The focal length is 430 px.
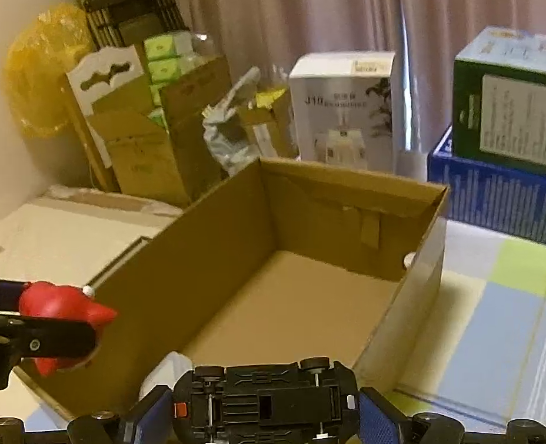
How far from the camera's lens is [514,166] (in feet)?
1.521

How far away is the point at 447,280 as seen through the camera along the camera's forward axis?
0.462 metres

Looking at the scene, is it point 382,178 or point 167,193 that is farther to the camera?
point 167,193

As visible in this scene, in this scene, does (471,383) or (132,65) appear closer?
(471,383)

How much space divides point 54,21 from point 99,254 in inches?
35.32

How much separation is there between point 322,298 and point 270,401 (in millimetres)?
343

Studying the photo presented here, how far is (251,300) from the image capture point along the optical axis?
47.9 cm

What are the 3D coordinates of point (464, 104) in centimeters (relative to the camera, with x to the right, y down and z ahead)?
(21.9, -14.1, 46.3)

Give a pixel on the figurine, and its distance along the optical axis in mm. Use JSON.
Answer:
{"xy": [60, 304], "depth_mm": 198}

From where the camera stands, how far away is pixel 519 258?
1.541 ft

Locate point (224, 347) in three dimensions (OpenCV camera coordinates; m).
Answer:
(-0.049, 0.125, 0.428)

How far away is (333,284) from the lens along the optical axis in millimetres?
481

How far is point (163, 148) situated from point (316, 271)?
0.827 metres

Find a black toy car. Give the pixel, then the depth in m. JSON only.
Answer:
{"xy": [263, 410], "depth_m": 0.126}

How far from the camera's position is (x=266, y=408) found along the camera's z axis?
127 millimetres

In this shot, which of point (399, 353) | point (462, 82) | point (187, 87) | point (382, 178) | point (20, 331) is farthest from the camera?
point (187, 87)

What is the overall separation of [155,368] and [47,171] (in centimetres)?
147.7

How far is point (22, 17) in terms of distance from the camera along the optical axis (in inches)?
53.17

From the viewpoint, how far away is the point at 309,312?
450mm
